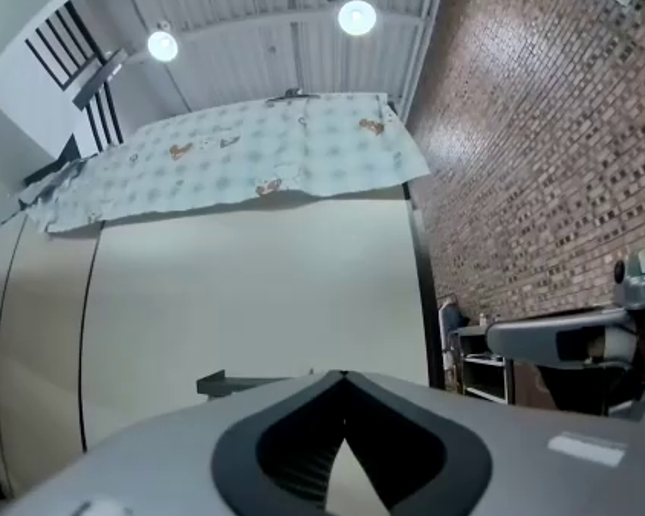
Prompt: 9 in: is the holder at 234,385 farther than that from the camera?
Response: Yes

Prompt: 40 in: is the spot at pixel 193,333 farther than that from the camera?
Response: No

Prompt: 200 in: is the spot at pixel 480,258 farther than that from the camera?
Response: No

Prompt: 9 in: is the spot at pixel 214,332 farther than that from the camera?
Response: Yes

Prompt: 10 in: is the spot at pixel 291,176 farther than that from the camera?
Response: Yes

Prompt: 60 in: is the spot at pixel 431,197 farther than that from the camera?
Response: Yes

